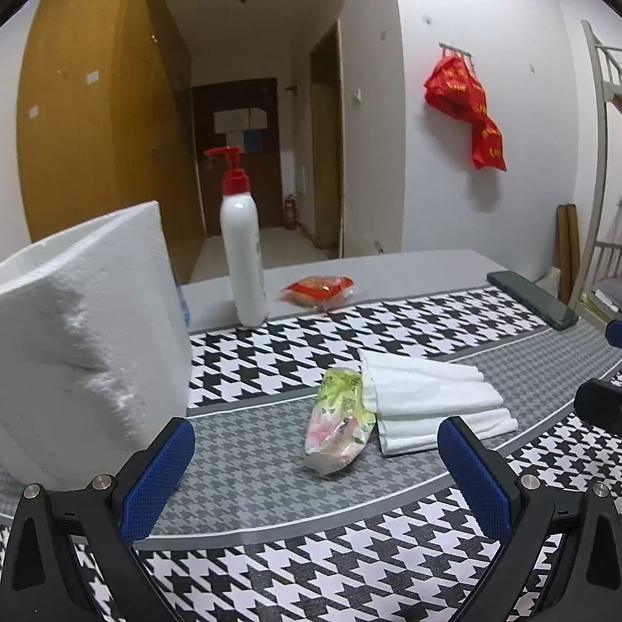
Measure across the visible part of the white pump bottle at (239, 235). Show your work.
True size ≈ 3.7 cm
Opposite edges: (223, 239), (259, 232)
Size in pixels = √((259 − 223)² + (239 − 232)²) = 37 px
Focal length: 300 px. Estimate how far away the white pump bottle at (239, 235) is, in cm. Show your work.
Depth = focal length × true size ÷ size in pixels = 300 × 3.7 ÷ 37 = 30.0 cm
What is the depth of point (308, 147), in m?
2.432
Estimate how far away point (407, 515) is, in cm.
15.0
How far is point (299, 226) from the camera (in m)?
3.495
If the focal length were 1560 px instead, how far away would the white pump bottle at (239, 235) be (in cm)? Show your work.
Depth = focal length × true size ÷ size in pixels = 1560 × 3.7 ÷ 37 = 156.0 cm
